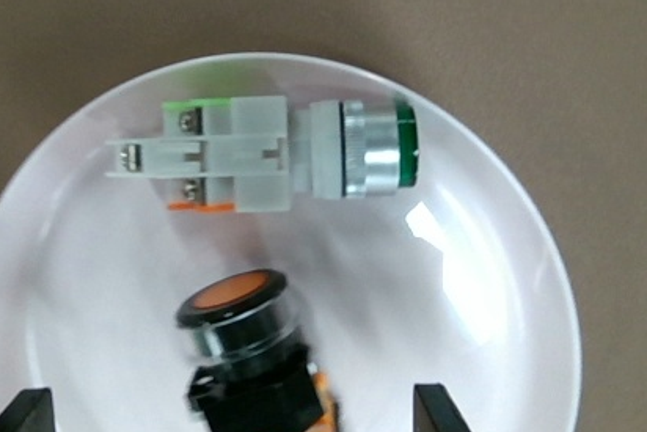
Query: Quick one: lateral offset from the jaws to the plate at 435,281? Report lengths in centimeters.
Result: Approximately 6.1 cm to the right.
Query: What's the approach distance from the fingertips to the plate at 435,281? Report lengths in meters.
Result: That'd be 0.024 m.
